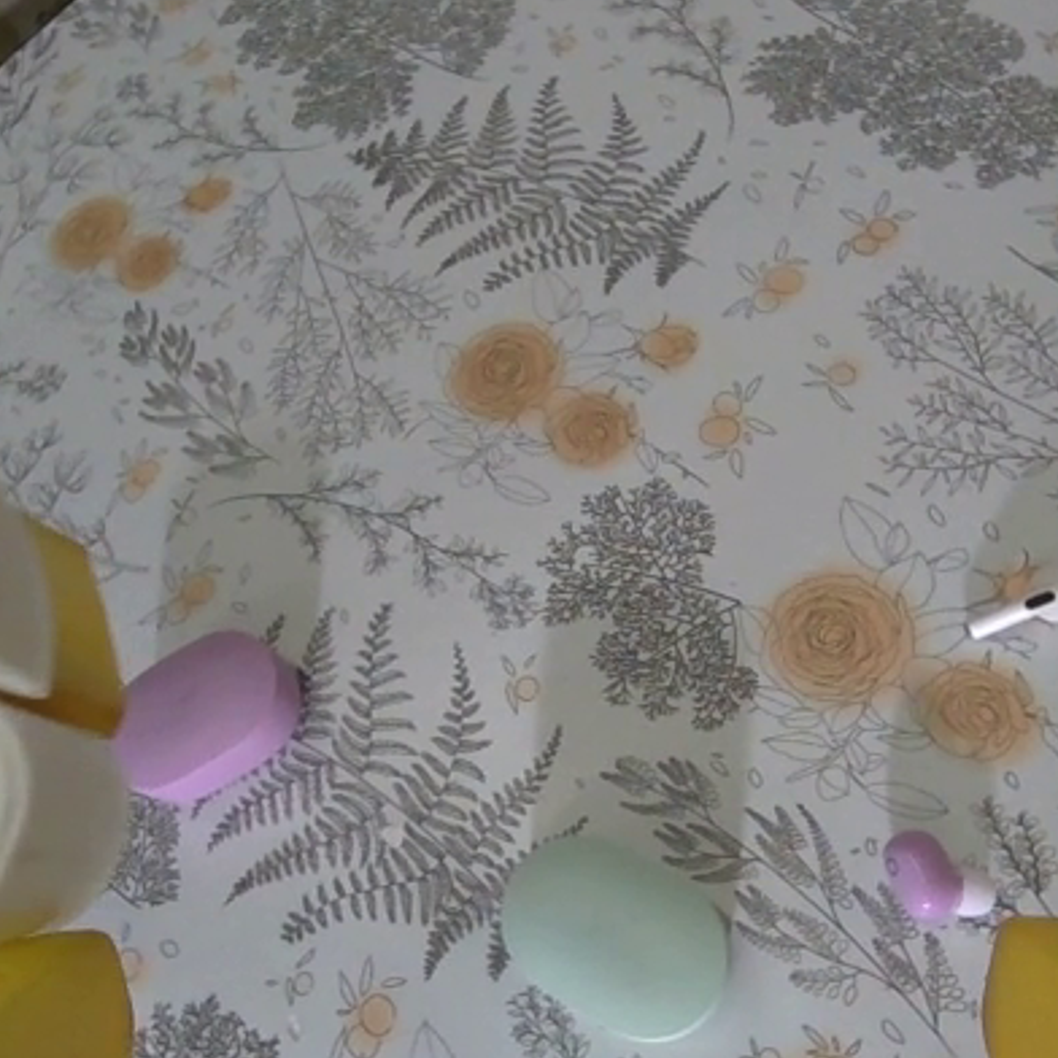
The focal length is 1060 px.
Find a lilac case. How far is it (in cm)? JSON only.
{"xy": [206, 713], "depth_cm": 31.3}
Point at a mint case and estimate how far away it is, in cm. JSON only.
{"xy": [614, 935], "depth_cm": 25.7}
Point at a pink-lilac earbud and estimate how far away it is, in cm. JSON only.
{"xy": [929, 873], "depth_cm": 25.6}
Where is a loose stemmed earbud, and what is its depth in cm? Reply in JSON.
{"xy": [1024, 608], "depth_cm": 27.8}
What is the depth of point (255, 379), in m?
0.40
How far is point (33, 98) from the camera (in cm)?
50.7
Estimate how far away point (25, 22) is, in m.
0.60
